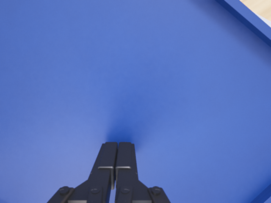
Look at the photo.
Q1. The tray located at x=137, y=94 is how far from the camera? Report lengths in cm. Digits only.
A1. 12.7

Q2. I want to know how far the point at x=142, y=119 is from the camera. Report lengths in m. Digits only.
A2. 0.132

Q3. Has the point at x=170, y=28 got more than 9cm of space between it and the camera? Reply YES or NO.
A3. YES

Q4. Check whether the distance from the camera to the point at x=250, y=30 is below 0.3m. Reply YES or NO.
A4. YES

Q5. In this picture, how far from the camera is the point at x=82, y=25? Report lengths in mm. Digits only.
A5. 114

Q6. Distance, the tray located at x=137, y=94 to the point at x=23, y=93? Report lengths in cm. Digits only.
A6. 8.1

